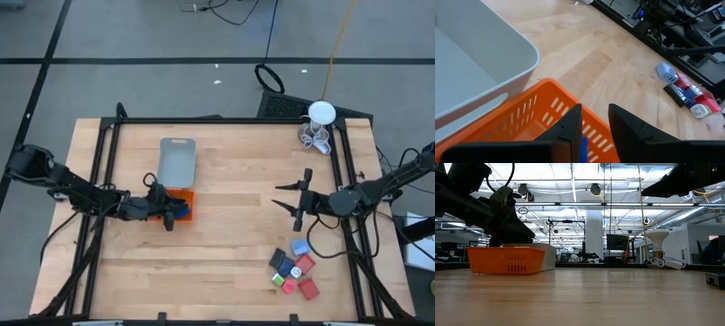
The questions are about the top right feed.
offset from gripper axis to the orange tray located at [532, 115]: 6.2 centimeters to the left, 3.2 centimeters down
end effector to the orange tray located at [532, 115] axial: 4.1 centimeters
